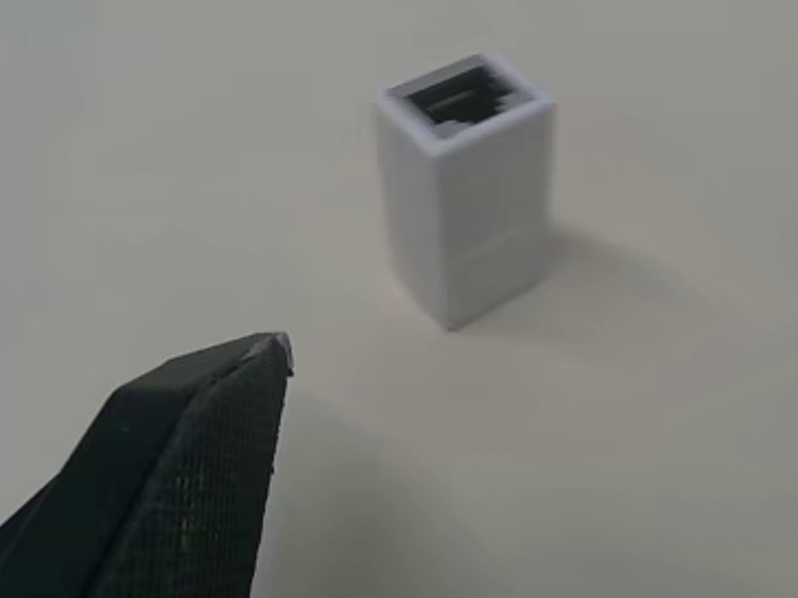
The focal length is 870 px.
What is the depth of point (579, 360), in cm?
13.0
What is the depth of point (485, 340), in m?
0.132
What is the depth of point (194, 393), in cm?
7.4
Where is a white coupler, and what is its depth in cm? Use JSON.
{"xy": [465, 191], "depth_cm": 11.3}
